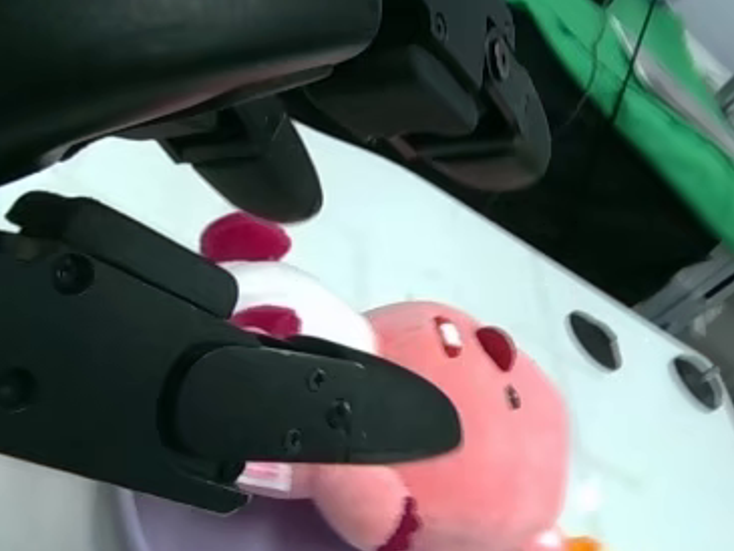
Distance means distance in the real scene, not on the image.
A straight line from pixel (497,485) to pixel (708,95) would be 47.3 in long.
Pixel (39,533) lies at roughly 10.9 in from the camera.
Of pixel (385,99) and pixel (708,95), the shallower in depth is pixel (385,99).
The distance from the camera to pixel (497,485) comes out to 11.4 in.
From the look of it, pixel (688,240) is 38.7 in from the camera.
